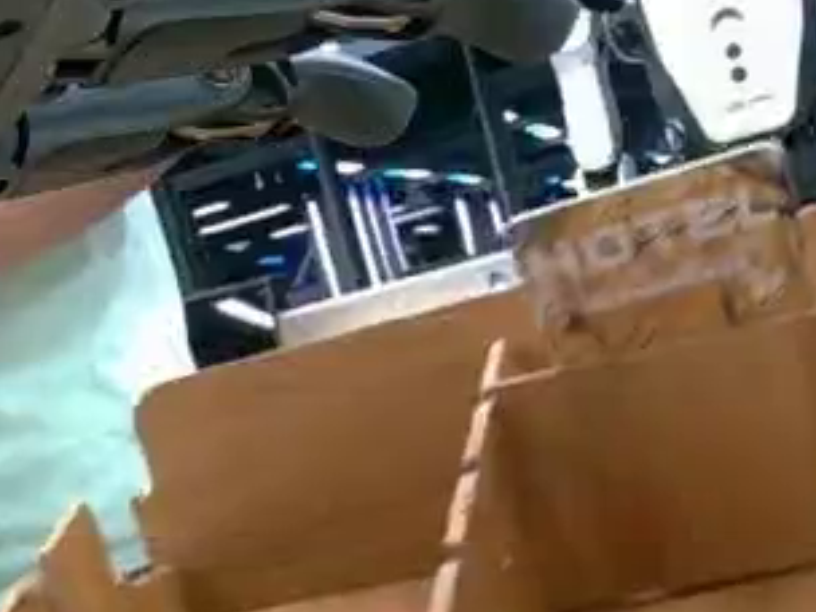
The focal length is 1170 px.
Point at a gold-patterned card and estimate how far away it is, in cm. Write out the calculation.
Position in the image: (664, 259)
Edges: (527, 289), (796, 222)
Size in the image = √((796 - 527)² + (289 - 222)²) = 277 px
True size ≈ 5.1 cm
Distance from the camera = focal length × true size / size in the image = 1170 × 5.1 / 277 = 21.5 cm
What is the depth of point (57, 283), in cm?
82.0
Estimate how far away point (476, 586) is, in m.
0.198
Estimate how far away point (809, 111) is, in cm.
202.8
